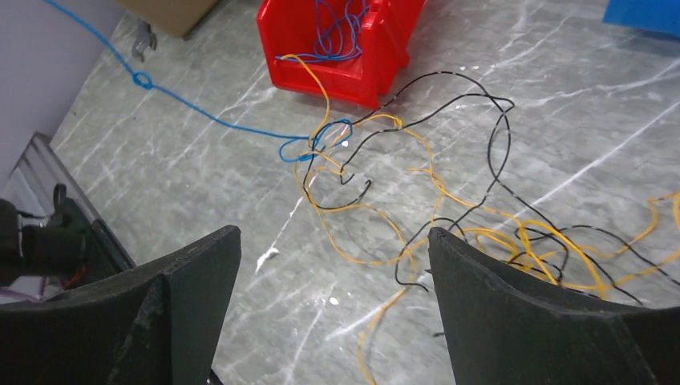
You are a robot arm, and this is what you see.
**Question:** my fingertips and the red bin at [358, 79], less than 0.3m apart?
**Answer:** yep

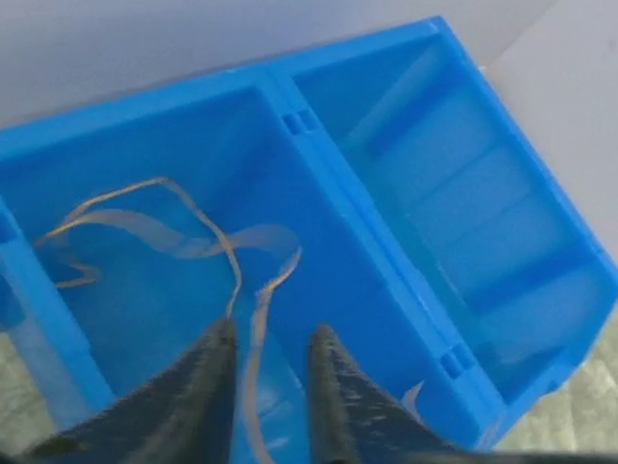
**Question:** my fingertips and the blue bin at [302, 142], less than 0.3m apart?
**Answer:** yep

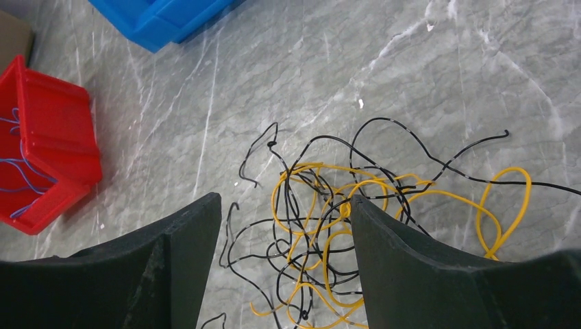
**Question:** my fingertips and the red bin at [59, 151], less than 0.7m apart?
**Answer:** yep

